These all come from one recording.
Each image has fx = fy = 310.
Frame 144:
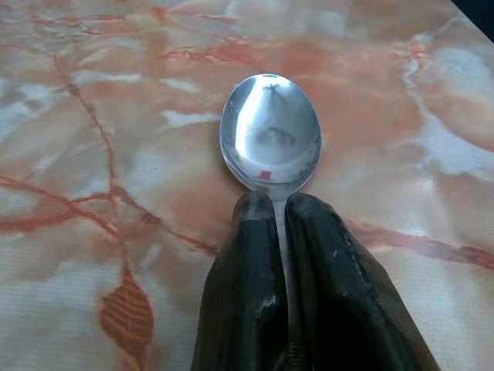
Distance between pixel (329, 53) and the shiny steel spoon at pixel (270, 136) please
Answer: In the real scene, pixel (329, 53) and the shiny steel spoon at pixel (270, 136) are separated by 9.3 centimeters, point to point.
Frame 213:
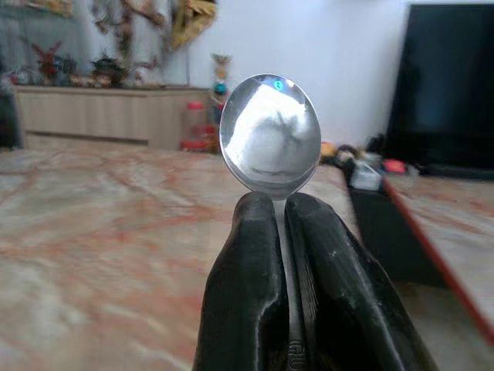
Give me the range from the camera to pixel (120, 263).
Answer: In camera coordinates, pixel (120, 263) has a depth of 35.4 centimeters.
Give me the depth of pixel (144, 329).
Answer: From where the picture was taken, pixel (144, 329) is about 26.2 centimeters away.
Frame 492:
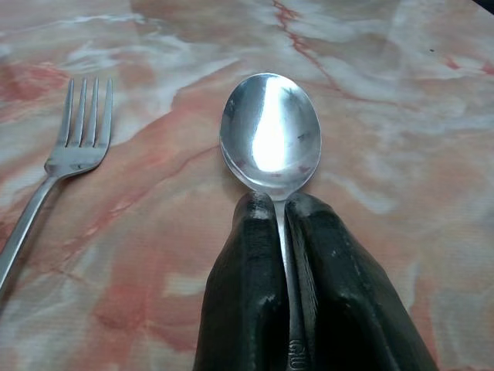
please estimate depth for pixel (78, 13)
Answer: In this image, the depth of pixel (78, 13) is roughly 27.0 centimeters.
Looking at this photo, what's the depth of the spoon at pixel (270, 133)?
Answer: From the viewpoint of this photo, the spoon at pixel (270, 133) is 13.6 centimeters away.
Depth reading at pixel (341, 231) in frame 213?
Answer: Relative to the camera, pixel (341, 231) in frame 213 sits at a depth of 7.2 centimeters.
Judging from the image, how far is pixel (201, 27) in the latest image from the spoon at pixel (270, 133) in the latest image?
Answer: Straight-line distance, pixel (201, 27) in the latest image to the spoon at pixel (270, 133) in the latest image: 16.6 centimeters.
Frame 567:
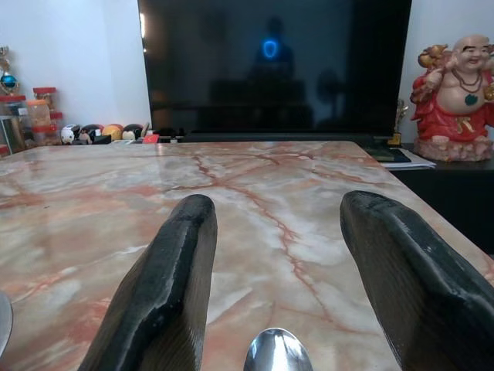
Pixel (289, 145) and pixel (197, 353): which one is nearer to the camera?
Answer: Of pixel (289, 145) and pixel (197, 353), the lower depth value goes to pixel (197, 353).
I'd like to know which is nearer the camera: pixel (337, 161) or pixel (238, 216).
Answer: Depth-wise, of pixel (337, 161) and pixel (238, 216), the nearer is pixel (238, 216).
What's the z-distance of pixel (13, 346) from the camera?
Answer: In this image, the depth of pixel (13, 346) is roughly 22.5 centimeters.
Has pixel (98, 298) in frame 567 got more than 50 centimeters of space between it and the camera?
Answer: Nope
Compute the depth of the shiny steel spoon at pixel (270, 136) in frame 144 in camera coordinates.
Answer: The depth at the shiny steel spoon at pixel (270, 136) in frame 144 is 13.7 centimeters.
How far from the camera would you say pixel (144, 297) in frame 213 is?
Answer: The camera sees pixel (144, 297) in frame 213 at a depth of 30.2 centimeters.
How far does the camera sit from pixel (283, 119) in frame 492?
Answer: The camera is separated from pixel (283, 119) in frame 492 by 13.8 centimeters.
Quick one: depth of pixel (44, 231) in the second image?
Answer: The distance from the camera to pixel (44, 231) in the second image is 42.4 centimeters.
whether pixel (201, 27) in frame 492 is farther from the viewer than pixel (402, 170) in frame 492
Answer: Yep
